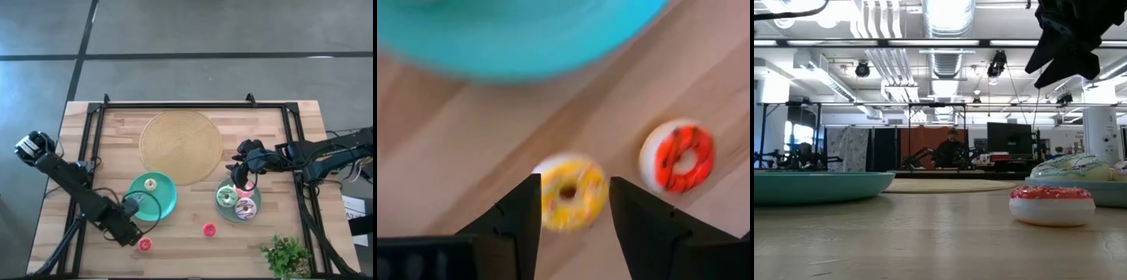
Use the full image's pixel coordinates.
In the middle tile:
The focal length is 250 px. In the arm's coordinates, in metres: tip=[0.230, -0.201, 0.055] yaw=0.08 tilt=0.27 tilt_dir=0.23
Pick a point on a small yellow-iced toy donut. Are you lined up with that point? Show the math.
Small yellow-iced toy donut: at (570, 190)
Going straight down, the gripper lands at: (559, 160)
Gap right in the image ≈ 0.006 m
Gap up in the image ≈ -0.019 m
Image right, in the arm's axes = (cos(yaw), sin(yaw)) = (cos(0.08), sin(0.08)) = (0.997, 0.080)
Image up, in the arm's axes = (-sin(yaw), cos(yaw)) = (-0.080, 0.997)
Move = gap right × image right + gap up × image up = 0.006 × (0.997, 0.080) + (-0.019) × (-0.080, 0.997) = (0.008, -0.018) m
Target = tip + move = (0.230, -0.201) + (0.008, -0.018) = (0.238, -0.219) m
Distance to move = √(0.008² + (-0.018)²) = 0.01970 m
Lined up (within 0.02 m)? 0.01970 < 0.02, so yes
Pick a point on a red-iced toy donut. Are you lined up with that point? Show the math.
Red-iced toy donut: at (677, 155)
Going straight down, the gripper lands at: (559, 160)
Gap right in the image ≈ 0.072 m
Gap up in the image ≈ -0.003 m
Image right, in the arm's axes = (cos(yaw), sin(yaw)) = (cos(0.08), sin(0.08)) = (0.997, 0.080)
Image up, in the arm's axes = (-sin(yaw), cos(yaw)) = (-0.080, 0.997)
Move = gap right × image right + gap up × image up = 0.072 × (0.997, 0.080) + (-0.003) × (-0.080, 0.997) = (0.072, 0.003) m
Target = tip + move = (0.230, -0.201) + (0.072, 0.003) = (0.302, -0.198) m
Distance to move = √(0.072² + 0.003²) = 0.072 m
Lined up (within 0.02 m)? 0.072 ≥ 0.02, so no
